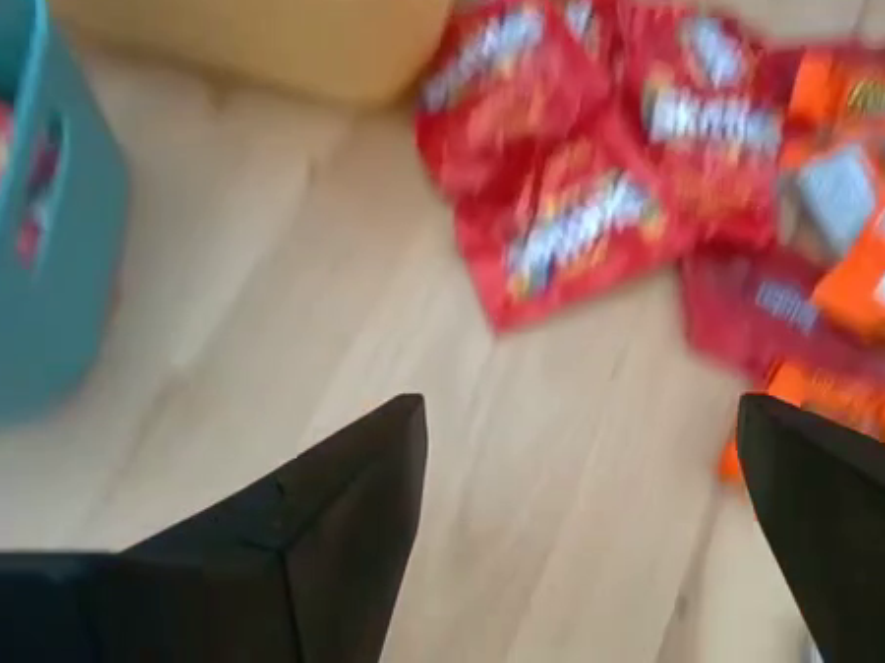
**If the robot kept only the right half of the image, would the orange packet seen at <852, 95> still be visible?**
Yes.

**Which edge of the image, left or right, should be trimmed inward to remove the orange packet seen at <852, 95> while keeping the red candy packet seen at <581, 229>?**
Right.

